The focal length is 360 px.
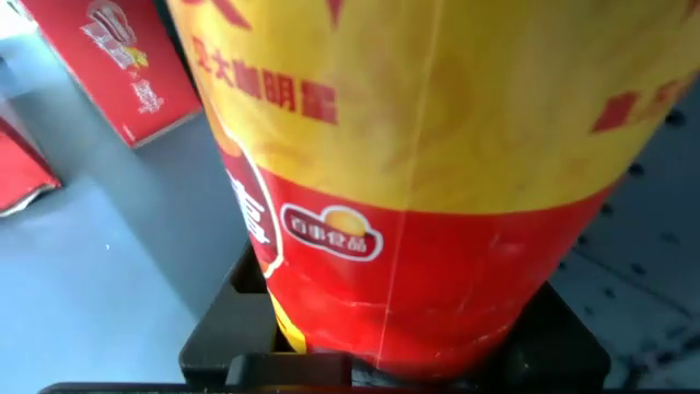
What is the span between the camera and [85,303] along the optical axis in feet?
0.855

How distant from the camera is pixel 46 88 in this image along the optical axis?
0.490 m

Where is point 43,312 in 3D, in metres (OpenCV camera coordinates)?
(-0.221, 0.085, 0.259)

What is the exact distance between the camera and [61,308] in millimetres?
260

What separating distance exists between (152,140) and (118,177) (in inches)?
2.27

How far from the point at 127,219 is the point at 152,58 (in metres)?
0.150

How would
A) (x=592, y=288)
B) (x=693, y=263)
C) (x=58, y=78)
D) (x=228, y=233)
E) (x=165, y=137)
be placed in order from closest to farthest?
1. (x=693, y=263)
2. (x=592, y=288)
3. (x=228, y=233)
4. (x=165, y=137)
5. (x=58, y=78)

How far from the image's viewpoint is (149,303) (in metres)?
0.255

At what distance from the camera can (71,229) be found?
0.313 metres

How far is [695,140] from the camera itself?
148 millimetres

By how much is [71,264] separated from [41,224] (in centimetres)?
7.0

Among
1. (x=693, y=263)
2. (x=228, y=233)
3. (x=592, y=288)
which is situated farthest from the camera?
(x=228, y=233)

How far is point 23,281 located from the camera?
0.280 m

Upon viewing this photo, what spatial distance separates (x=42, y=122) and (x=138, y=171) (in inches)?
7.56

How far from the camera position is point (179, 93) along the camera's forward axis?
0.363m

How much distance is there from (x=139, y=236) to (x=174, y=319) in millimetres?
92

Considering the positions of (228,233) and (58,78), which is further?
(58,78)

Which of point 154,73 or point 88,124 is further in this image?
point 88,124

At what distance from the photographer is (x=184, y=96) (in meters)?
0.367

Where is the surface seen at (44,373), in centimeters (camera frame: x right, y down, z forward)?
(-19.4, 11.5, 22.9)

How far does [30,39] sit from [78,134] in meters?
0.364

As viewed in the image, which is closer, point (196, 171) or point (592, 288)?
point (592, 288)

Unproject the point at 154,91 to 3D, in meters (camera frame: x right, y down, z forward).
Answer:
(-0.187, -0.101, 0.346)
